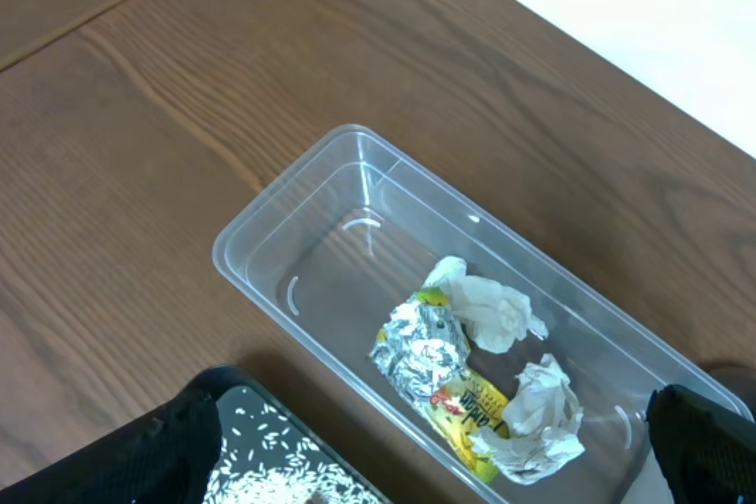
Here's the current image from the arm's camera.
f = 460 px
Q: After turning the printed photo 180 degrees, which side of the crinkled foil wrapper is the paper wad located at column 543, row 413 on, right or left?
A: left
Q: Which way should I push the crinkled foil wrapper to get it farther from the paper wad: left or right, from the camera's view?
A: left
